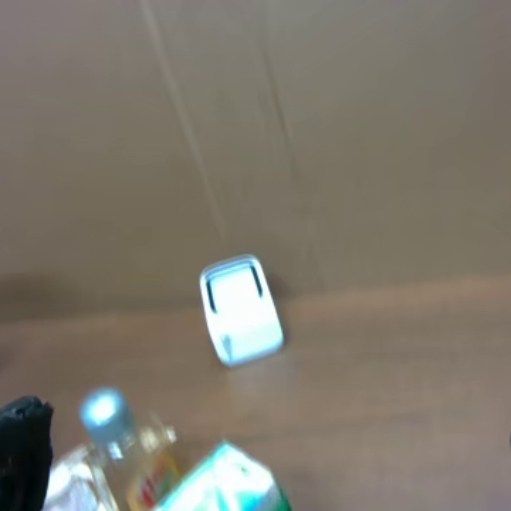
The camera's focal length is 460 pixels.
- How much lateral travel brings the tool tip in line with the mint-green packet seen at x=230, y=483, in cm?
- left by 4.2 cm
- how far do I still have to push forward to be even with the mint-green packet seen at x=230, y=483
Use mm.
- approximately 137 mm
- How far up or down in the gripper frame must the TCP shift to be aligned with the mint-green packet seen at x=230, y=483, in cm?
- down by 18.9 cm
